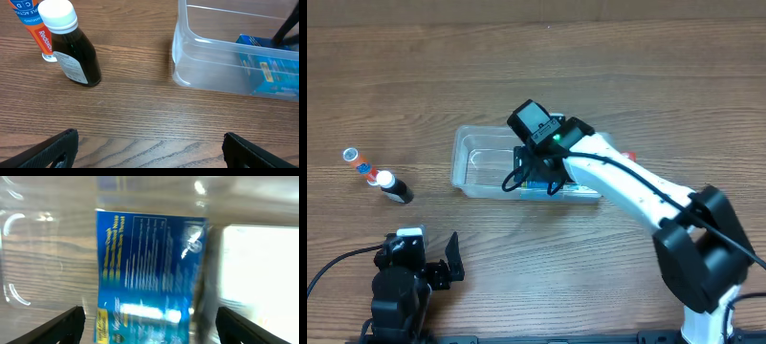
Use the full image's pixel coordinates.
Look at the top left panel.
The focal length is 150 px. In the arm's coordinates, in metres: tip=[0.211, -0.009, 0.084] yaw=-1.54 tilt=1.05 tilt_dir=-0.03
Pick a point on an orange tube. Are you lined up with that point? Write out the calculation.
Orange tube: at (30, 23)
Where the gripper would land if it went straight down: (140, 160)
Gap right in the image ≈ -0.146 m
Gap up in the image ≈ 0.141 m
Image right, in the arm's axes = (cos(yaw), sin(yaw)) = (cos(-1.54), sin(-1.54)) = (0.031, -1.000)
Image up, in the arm's axes = (-sin(yaw), cos(yaw)) = (1.000, 0.031)
Move = gap right * image right + gap up * image up = -0.146 * (0.031, -1.000) + 0.141 * (1.000, 0.031) = (0.136, 0.150) m
New position = tip + move = (0.211, -0.009) + (0.136, 0.150) = (0.347, 0.141) m
Distance to move = sqrt(0.136^2 + 0.150^2) = 0.202 m
Lined up (within 0.02 m)? 0.202 >= 0.02, so no
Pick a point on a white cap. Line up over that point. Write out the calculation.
White cap: at (58, 15)
Where the gripper would land if it went straight down: (140, 160)
Gap right in the image ≈ -0.084 m
Gap up in the image ≈ 0.101 m
Image right, in the arm's axes = (cos(yaw), sin(yaw)) = (cos(-1.54), sin(-1.54)) = (0.031, -1.000)
Image up, in the arm's axes = (-sin(yaw), cos(yaw)) = (1.000, 0.031)
Move = gap right * image right + gap up * image up = -0.084 * (0.031, -1.000) + 0.101 * (1.000, 0.031) = (0.098, 0.087) m
New position = tip + move = (0.211, -0.009) + (0.098, 0.087) = (0.309, 0.078) m
Distance to move = sqrt(0.098^2 + 0.087^2) = 0.131 m
Lined up already (within 0.02 m)? 0.131 >= 0.02, so no
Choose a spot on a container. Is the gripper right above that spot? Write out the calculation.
Container: at (210, 70)
Where the gripper would land if it went straight down: (140, 160)
Gap right in the image ≈ 0.086 m
Gap up in the image ≈ 0.102 m
Image right, in the arm's axes = (cos(yaw), sin(yaw)) = (cos(-1.54), sin(-1.54)) = (0.031, -1.000)
Image up, in the arm's axes = (-sin(yaw), cos(yaw)) = (1.000, 0.031)
Move = gap right * image right + gap up * image up = 0.086 * (0.031, -1.000) + 0.102 * (1.000, 0.031) = (0.105, -0.083) m
New position = tip + move = (0.211, -0.009) + (0.105, -0.083) = (0.316, -0.092) m
Distance to move = sqrt(0.105^2 + (-0.083)^2) = 0.134 m
Lined up (within 0.02 m)? 0.134 >= 0.02, so no
